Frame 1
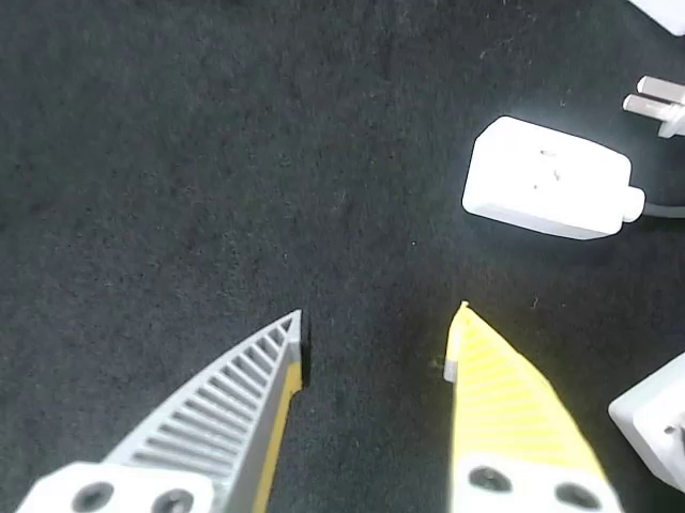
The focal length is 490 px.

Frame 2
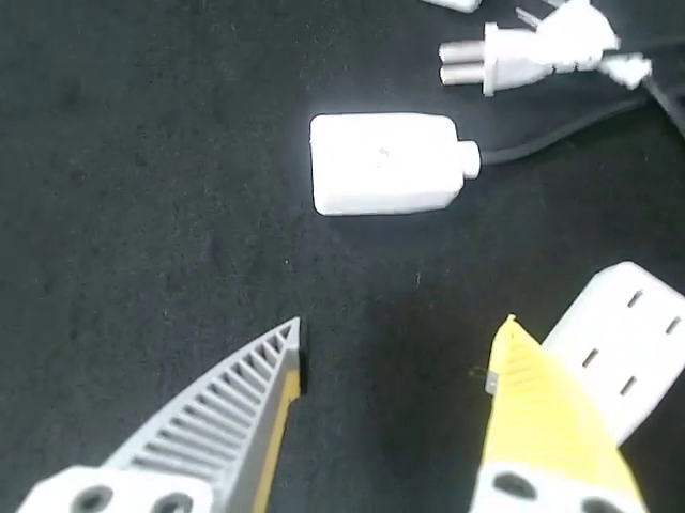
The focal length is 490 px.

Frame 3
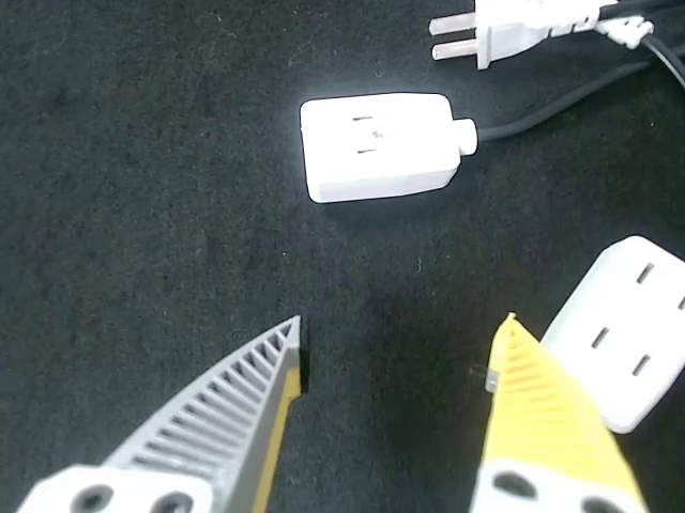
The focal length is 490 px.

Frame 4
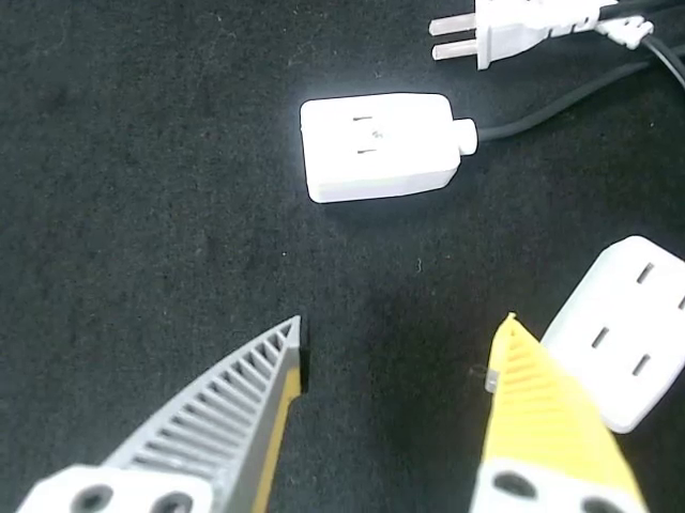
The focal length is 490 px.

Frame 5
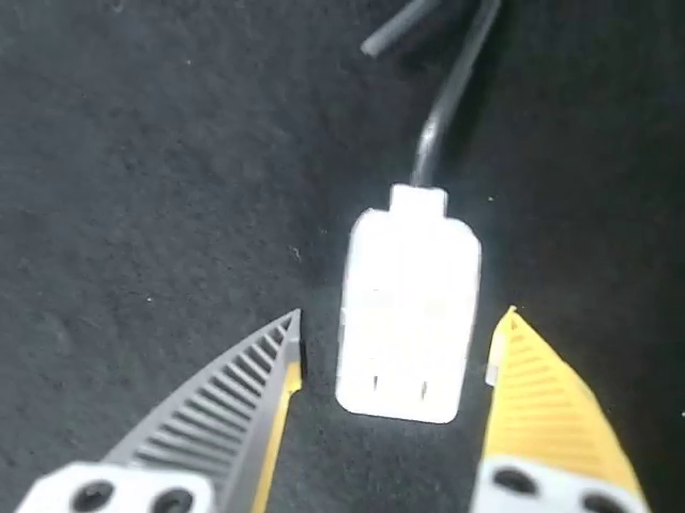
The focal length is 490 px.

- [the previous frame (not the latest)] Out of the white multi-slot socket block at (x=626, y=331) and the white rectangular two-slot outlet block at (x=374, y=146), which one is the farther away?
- The white rectangular two-slot outlet block.
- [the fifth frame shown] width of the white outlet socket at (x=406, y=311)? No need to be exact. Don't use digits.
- Three centimetres.
